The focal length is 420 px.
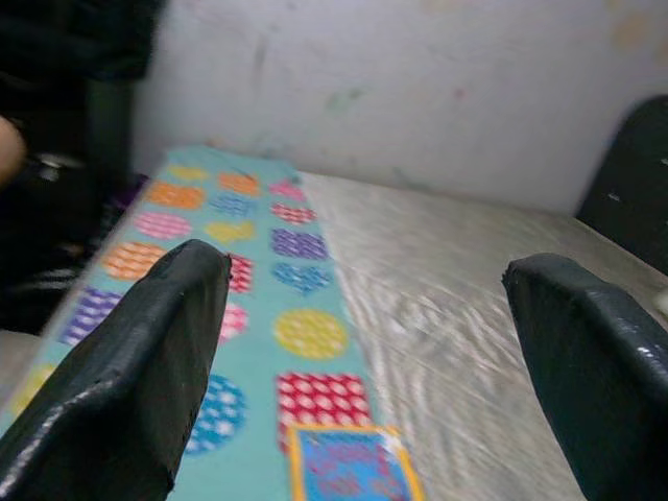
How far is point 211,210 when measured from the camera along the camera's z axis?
3.542ft

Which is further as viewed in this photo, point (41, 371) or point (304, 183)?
point (304, 183)

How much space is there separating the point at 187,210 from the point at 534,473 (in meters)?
0.885

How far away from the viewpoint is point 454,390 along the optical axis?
70.1cm

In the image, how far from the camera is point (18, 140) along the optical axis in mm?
799

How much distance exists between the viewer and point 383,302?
896 millimetres

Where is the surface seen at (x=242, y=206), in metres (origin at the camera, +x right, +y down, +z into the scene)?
(-0.249, -0.111, 1.151)

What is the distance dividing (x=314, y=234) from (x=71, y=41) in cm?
72.2

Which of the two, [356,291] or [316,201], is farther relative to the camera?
[316,201]

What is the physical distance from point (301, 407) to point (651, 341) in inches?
22.94

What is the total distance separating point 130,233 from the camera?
0.895 metres

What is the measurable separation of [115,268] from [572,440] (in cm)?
83.3

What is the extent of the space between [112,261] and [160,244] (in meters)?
0.107

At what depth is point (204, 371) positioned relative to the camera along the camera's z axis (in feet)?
0.282

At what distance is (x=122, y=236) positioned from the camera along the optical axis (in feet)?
2.871

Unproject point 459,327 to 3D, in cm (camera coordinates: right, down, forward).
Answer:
(25.7, 16.5, 87.5)

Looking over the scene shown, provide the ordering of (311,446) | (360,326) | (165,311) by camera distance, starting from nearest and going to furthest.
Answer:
(165,311) < (311,446) < (360,326)

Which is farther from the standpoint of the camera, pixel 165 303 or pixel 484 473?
pixel 484 473

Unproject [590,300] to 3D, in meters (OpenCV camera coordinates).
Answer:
(0.044, 0.009, 0.074)

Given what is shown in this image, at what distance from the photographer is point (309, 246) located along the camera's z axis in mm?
1044

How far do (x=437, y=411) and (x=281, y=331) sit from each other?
28.4 centimetres

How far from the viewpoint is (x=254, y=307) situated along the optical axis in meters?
0.775

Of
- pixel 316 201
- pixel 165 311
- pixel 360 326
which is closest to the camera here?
pixel 165 311
